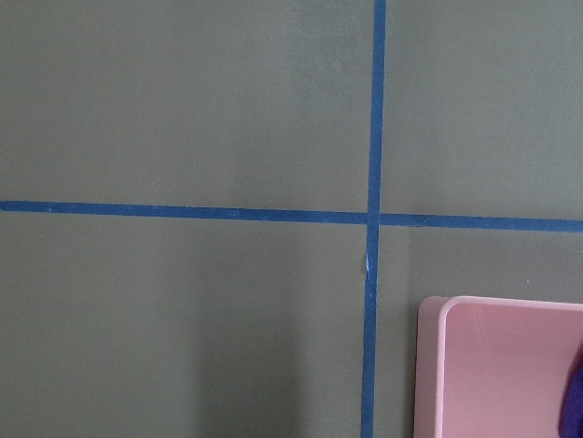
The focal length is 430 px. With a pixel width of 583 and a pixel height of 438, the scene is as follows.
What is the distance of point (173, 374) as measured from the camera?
0.371 metres

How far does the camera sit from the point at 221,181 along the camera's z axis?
381 mm

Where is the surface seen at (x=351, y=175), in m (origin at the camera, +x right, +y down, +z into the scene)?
(0.052, -0.038, 0.372)

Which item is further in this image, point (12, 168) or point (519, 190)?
point (12, 168)

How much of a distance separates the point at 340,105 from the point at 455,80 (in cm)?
10.1

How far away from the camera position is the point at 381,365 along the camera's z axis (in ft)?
1.174

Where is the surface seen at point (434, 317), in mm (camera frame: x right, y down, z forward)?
(93, 64, 279)

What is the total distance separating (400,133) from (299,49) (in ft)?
0.381

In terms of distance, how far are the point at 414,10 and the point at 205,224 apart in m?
0.263

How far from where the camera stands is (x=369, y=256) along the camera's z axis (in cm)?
36.5

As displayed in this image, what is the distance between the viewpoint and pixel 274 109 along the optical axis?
381 millimetres

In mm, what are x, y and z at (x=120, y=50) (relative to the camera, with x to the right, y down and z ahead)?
(-157, -154, 397)

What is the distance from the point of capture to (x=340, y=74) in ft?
1.244

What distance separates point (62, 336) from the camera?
1.250 feet

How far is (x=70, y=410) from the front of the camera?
375 mm

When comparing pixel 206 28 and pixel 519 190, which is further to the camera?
pixel 206 28

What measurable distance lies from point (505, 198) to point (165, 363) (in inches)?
12.63

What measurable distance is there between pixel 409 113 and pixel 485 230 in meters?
0.118

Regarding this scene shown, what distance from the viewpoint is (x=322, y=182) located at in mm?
373

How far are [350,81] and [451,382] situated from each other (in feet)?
0.876
